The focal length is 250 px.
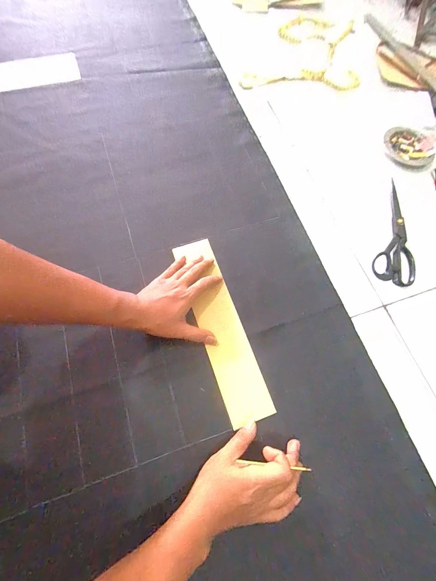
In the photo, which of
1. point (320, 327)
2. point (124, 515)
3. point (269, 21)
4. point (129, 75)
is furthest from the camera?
point (269, 21)

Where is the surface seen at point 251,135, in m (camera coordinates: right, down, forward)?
(0.075, -0.351, 0.555)

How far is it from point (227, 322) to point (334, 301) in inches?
7.49

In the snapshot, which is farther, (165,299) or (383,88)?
(383,88)

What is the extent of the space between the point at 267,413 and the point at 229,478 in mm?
106

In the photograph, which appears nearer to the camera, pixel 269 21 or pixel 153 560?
pixel 153 560

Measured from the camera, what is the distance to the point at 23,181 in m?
0.496

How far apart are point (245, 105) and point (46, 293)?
61.7cm

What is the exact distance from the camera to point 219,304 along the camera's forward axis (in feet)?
1.387

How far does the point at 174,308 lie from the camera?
37.0 cm

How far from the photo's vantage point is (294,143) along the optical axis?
0.550m

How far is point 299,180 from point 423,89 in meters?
0.464

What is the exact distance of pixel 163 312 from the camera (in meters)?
0.362

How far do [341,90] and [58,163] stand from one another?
0.688m

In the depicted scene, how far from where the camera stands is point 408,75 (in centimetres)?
64.4

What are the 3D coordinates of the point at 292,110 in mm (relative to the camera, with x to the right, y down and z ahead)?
(171, -414, 564)

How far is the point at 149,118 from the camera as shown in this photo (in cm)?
61.9

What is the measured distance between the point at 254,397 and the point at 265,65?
126.9 centimetres

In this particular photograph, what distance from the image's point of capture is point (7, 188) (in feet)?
1.600

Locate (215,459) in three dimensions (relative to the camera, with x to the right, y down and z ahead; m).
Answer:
(-0.004, 0.221, 0.320)

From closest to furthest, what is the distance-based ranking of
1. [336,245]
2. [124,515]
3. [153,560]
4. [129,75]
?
[153,560] → [124,515] → [336,245] → [129,75]

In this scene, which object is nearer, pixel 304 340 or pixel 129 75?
pixel 304 340

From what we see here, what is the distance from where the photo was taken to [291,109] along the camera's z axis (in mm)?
564
